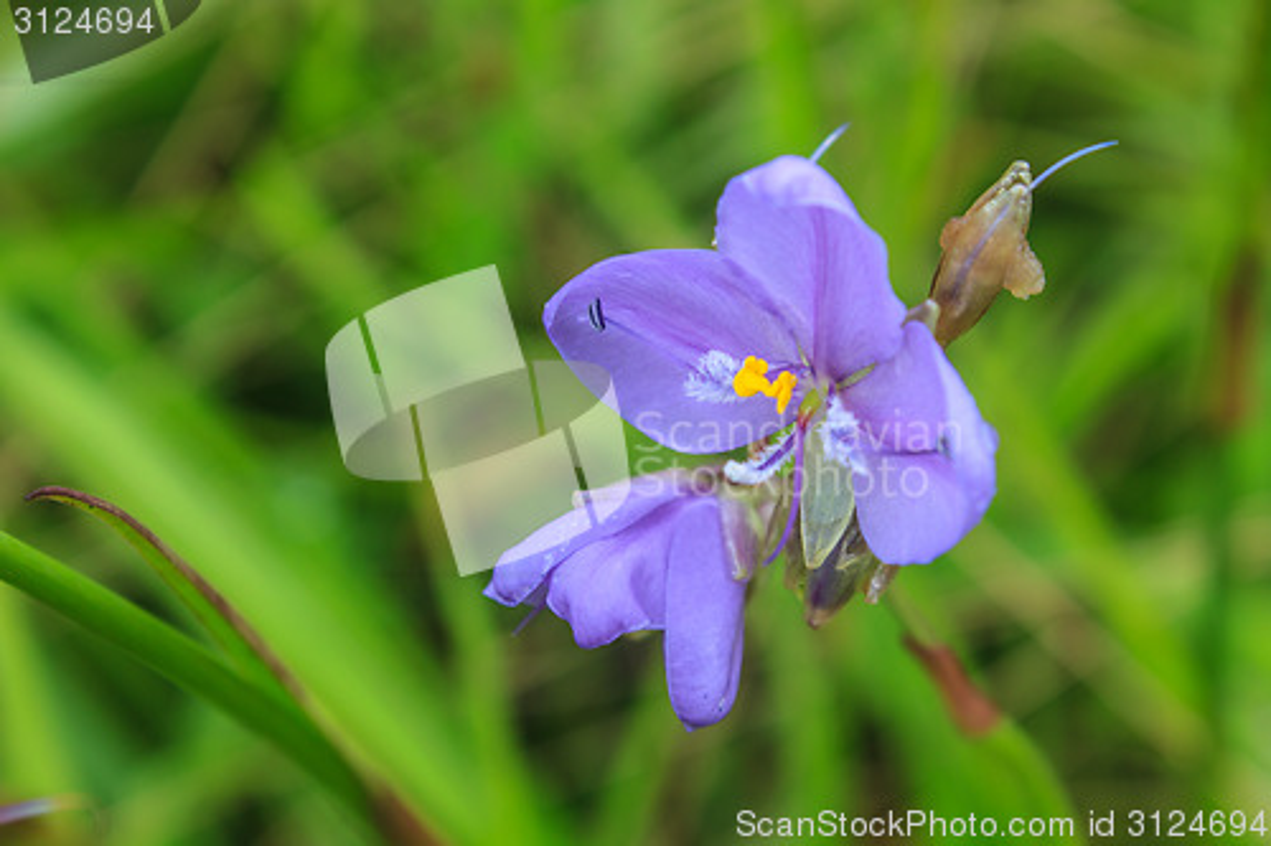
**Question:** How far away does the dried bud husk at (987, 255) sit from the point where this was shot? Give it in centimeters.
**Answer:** ~12.3 centimeters

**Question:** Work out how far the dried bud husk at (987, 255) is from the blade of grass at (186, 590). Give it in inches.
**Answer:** ~2.2 inches

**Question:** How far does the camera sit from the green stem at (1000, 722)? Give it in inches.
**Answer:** ~5.5 inches

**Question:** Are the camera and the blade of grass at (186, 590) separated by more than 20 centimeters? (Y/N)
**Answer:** N

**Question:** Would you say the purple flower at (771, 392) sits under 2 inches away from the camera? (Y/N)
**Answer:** N

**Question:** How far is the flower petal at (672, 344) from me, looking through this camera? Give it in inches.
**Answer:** ~5.0 inches

